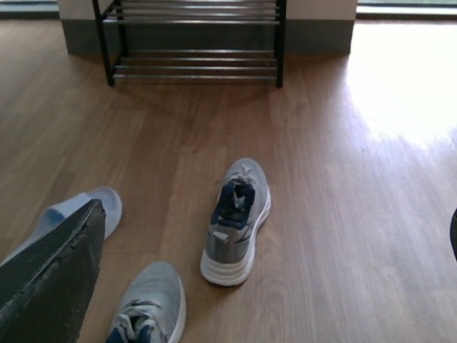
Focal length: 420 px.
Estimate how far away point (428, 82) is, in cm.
122.0
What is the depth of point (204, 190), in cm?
82.7
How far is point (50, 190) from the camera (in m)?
0.82
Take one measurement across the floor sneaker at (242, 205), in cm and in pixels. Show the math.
Real size ~ 22.1 cm
Opposite edges: (220, 285), (255, 162)
Apparent size = sqrt((255 - 220)**2 + (285 - 162)**2) = 128 px
